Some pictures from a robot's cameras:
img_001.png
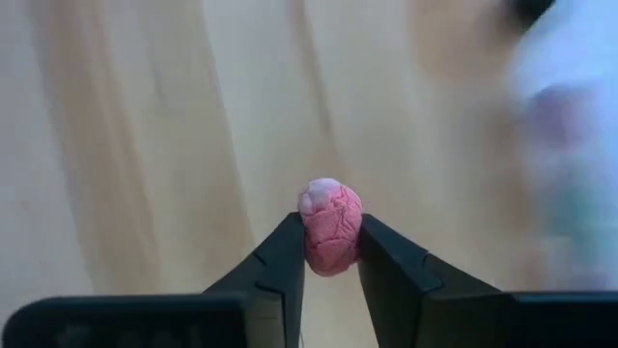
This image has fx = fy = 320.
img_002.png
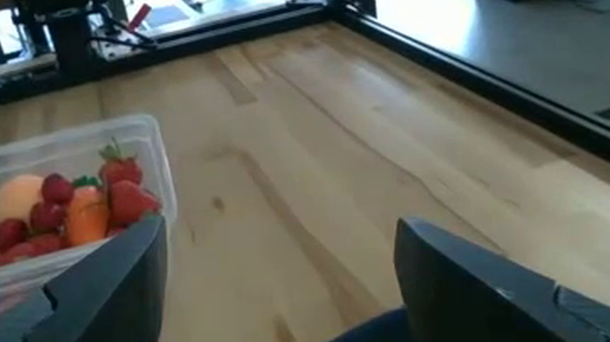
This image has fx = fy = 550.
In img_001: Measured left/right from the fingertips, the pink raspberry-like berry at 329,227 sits 0.4 centimeters left.
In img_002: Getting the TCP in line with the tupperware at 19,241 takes 17.4 centimeters left and 15.1 centimeters down.
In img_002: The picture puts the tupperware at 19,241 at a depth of 40.0 centimeters.
